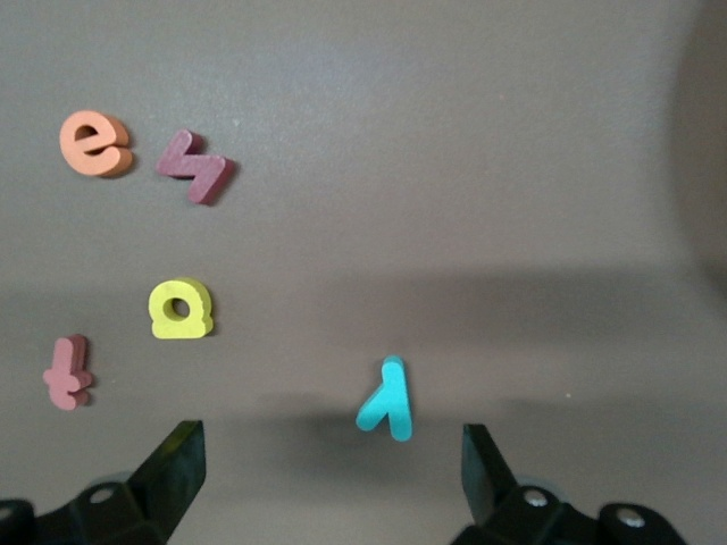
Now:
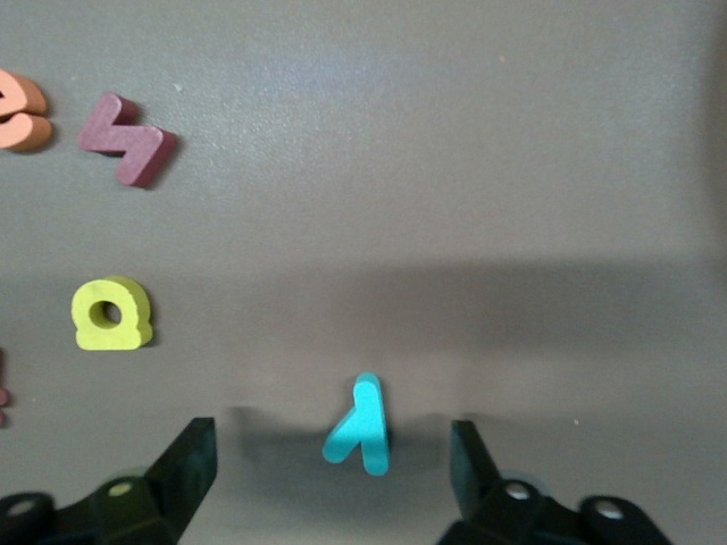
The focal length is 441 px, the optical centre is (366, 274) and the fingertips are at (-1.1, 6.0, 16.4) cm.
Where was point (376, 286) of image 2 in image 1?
[399, 284]
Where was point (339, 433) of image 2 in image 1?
[370, 406]
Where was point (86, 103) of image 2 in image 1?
[161, 136]
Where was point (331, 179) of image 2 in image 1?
[361, 196]
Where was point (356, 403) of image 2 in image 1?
[383, 380]
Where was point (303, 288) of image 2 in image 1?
[339, 286]
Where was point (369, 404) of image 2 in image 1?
[395, 381]
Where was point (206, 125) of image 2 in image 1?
[258, 152]
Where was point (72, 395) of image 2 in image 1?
[145, 377]
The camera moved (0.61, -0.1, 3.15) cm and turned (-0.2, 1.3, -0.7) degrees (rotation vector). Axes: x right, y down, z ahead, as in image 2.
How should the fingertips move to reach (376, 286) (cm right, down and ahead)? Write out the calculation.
Same point in image 1: (399, 284)
Lens distortion: small
Corrected for the turn = (399, 284) rotated by (0.2, -1.3, 0.7) degrees = (389, 283)
Shift in x = 389 - 376 = 13 px
Pixels from centre = 389 - 366 = 23 px
Depth = (focal length × move right - pixels from centre × move ahead) / shift = (441 × 0.61 - 23 × 3.15) / 13 = (269.01 - 72.45) / 13 = 196.56 / 13 = 15.1 cm
Right of the camera = (x - centre x) × depth / focal length = (376 - 366) × 15.1 / 441 = 0.3 cm
Down from the camera = (y - centre y) × depth / focal length = (286 - 274) × 15.1 / 441 = 0.4 cm
Offset = (right, down, depth) - fingertips = (0.3, 0.4, 15.1) - (-1.1, 6.0, 16.4) = (1.4, -5.6, -1.3) cm
Would closing now pinch that exact spot? no
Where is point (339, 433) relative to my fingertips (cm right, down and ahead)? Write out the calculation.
Same point in image 1: (370, 406)
Lens distortion: small
Corrected for the turn = (370, 406) rotated by (0.2, -1.3, 0.7) degrees = (358, 404)
Shift in y = 404 - 433 = -29 px
Pixels from centre = 404 - 274 = 130 px
Depth = (focal length × move down - pixels from centre × move ahead) / shift = (441 × (-0.1) - 130 × 3.15) / (-29) = (-44.1 - 409.5) / (-29) = -453.6 / (-29) = 15.6 cm
Right of the camera = (x - centre x) × depth / focal length = (339 - 366) × 15.6 / 441 = -1.0 cm
Down from the camera = (y - centre y) × depth / focal length = (433 - 274) × 15.6 / 441 = 5.6 cm
Offset = (right, down, depth) - fingertips = (-1.0, 5.6, 15.6) - (-1.1, 6.0, 16.4) = (0.1, -0.4, -0.8) cm
Would closing now pinch that exact spot? yes
